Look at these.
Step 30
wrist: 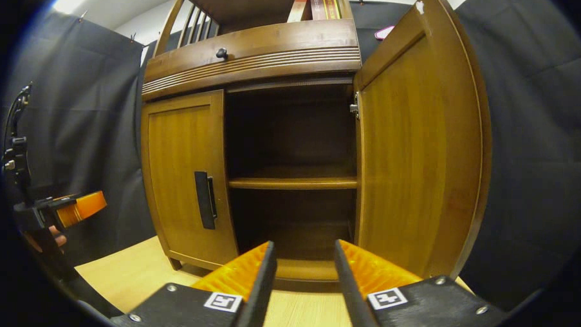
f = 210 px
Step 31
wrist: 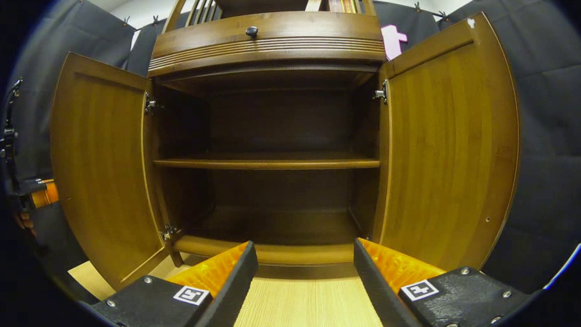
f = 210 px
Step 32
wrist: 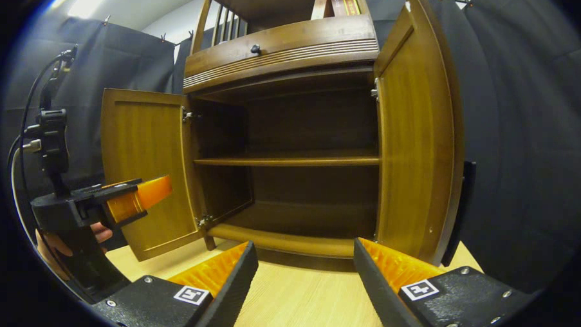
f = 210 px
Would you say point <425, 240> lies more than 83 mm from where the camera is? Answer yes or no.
Yes.
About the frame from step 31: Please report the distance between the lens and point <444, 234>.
199 mm.
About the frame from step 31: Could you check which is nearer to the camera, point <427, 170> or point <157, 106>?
Point <427, 170>.
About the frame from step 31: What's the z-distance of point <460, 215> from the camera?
174 mm.
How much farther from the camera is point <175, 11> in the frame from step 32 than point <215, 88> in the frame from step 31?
587 mm.
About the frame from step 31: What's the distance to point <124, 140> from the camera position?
328 mm.
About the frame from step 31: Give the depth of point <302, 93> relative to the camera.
677 mm.
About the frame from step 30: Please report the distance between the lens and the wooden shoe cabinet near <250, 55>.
352 mm.
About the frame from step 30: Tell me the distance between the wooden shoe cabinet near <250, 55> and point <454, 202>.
416 mm.
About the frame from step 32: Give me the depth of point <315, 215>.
740 mm.
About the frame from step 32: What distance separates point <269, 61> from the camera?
417 mm.
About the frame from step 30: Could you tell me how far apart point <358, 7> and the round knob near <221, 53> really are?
799 mm.
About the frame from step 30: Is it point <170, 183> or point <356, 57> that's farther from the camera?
Point <170, 183>.
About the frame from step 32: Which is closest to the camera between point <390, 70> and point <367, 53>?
Point <390, 70>.
